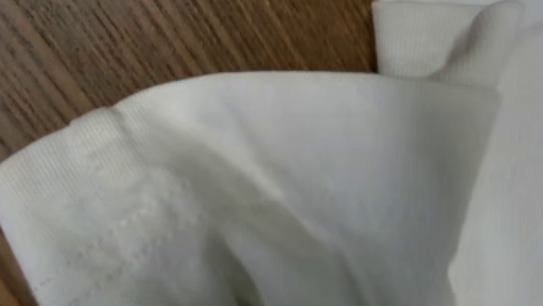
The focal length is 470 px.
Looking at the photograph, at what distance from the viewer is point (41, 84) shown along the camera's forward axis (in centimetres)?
8.4

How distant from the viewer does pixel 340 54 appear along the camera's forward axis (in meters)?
0.09

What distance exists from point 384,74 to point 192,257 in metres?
0.05

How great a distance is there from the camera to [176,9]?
85 millimetres

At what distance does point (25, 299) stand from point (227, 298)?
4.1cm

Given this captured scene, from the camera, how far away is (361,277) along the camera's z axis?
0.297ft

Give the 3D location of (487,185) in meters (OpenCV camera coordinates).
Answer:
(0.042, 0.006, 0.093)

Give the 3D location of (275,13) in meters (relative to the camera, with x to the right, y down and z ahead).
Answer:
(0.000, -0.026, 0.088)

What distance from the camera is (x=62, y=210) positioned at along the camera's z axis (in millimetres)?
82

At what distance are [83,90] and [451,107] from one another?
0.07m

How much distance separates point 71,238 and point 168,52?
0.126ft

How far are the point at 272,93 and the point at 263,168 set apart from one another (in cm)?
1.3

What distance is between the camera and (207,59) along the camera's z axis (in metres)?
0.09

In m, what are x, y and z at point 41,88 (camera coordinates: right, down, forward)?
(-0.042, -0.012, 0.084)

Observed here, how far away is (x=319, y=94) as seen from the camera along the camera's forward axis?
3.35 inches

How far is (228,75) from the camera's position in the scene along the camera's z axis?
85mm

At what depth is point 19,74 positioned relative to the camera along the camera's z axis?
83mm
